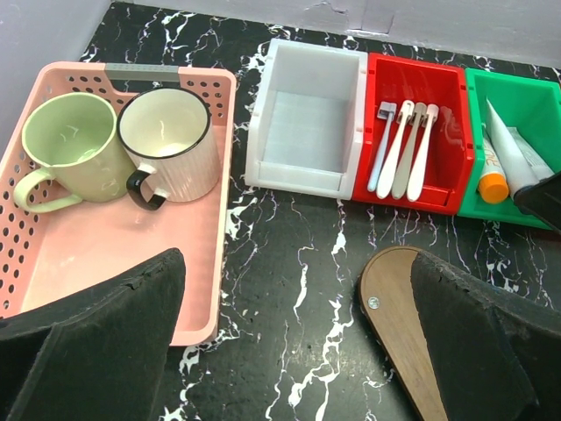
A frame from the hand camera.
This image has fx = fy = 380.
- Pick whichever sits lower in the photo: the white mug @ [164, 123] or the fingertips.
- The fingertips are lower in the photo.
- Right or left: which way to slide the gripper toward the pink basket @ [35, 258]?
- Left, no doubt.
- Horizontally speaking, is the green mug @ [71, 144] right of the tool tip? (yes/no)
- no
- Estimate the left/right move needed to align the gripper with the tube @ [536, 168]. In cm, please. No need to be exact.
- 26 centimetres right.
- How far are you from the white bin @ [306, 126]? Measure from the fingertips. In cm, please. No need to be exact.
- Approximately 37 centimetres.
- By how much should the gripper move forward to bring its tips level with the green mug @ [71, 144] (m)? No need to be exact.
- Estimated 0.23 metres.
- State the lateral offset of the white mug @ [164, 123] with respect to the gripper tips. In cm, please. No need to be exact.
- 14 centimetres left or so.
